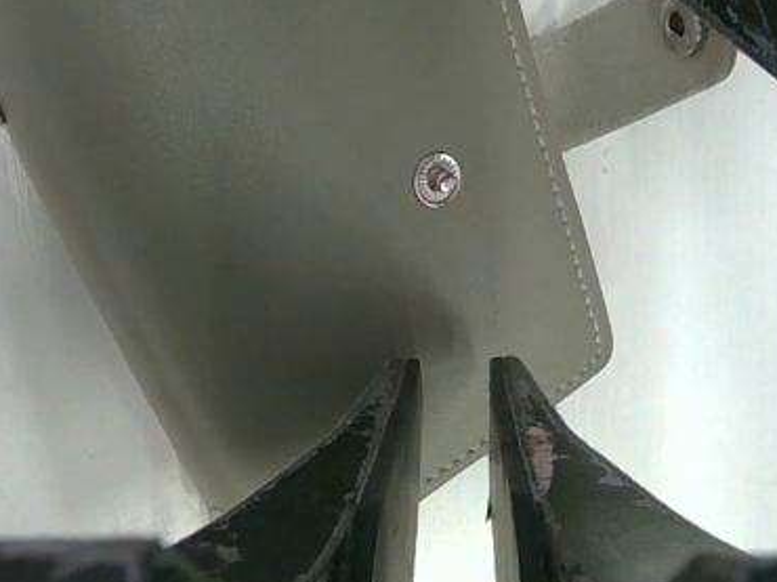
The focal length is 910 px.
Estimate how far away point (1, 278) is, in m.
0.130
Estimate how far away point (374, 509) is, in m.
0.086
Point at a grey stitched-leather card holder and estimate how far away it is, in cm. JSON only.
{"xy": [255, 40], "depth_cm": 12.5}
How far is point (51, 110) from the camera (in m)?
0.116
